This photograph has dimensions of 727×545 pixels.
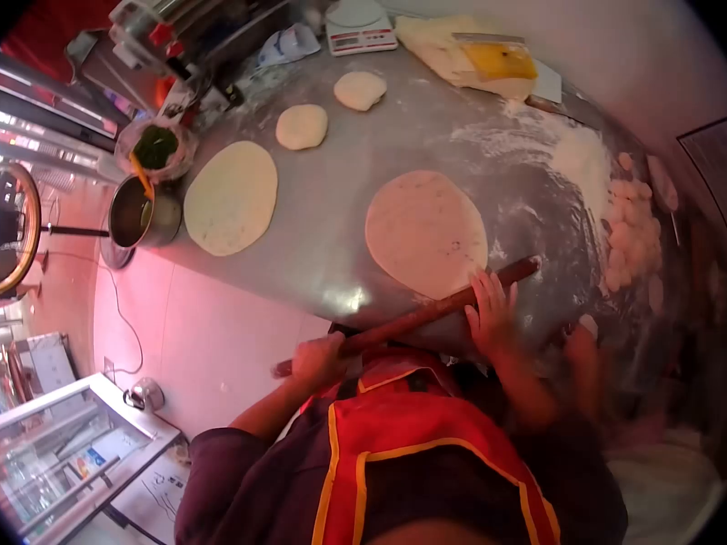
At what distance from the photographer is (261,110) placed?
0.497 metres

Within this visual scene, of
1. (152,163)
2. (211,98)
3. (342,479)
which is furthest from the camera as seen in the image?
(152,163)

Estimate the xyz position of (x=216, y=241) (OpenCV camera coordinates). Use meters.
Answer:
(-0.292, -0.062, 0.498)

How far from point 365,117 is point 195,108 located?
410 millimetres

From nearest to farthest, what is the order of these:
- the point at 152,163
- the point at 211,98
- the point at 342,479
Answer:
the point at 342,479 < the point at 211,98 < the point at 152,163

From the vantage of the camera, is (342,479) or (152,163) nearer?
(342,479)

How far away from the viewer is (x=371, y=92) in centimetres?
46.9

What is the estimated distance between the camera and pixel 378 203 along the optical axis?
49.7cm

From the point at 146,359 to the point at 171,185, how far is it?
4.638ft

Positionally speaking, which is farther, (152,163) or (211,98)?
(152,163)

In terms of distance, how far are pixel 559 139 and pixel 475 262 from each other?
1.308 feet

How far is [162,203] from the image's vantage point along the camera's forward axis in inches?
17.96

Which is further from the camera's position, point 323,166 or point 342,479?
point 323,166

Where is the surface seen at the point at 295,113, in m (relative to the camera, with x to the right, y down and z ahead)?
(-0.134, -0.314, 0.475)

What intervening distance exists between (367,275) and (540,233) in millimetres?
382

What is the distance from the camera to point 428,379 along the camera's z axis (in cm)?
45.6

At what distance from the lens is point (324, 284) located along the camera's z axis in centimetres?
51.3

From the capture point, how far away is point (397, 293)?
0.511 m

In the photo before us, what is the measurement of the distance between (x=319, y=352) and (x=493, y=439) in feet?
0.997

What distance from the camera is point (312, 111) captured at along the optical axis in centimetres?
47.6

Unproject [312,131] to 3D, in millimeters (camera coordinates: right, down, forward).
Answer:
(-96, -267, 477)

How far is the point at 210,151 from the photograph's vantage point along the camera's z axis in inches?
19.59

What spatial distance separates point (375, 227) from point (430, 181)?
137 mm
